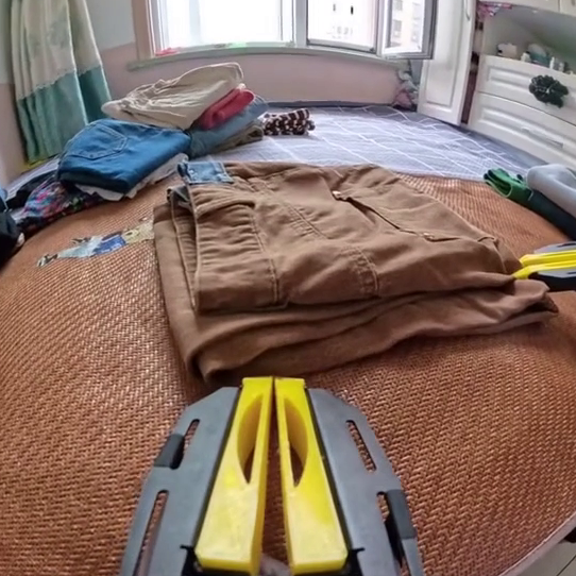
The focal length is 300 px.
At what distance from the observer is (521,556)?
0.103 m

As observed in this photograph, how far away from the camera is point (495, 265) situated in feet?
0.988

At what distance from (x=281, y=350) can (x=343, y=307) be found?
0.202ft

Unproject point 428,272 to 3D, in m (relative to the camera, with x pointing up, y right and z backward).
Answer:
(0.019, 0.126, -0.259)

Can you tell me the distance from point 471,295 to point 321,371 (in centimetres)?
18.1

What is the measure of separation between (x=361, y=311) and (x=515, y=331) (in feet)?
0.532

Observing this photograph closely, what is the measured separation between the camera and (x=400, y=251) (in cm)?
26.4

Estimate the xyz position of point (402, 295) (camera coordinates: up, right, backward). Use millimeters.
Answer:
(-3, 101, -258)

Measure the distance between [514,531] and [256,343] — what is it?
0.222 metres

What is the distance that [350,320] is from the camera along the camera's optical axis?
0.237 m

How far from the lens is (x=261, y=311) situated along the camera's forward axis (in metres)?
0.222

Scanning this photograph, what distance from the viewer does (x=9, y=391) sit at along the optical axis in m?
0.185

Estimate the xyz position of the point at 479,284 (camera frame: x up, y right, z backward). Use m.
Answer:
(0.015, 0.197, -0.280)

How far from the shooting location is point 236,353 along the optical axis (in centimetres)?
20.1

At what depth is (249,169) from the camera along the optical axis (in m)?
0.432

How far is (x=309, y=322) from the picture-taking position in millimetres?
230

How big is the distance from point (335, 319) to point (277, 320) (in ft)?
0.155
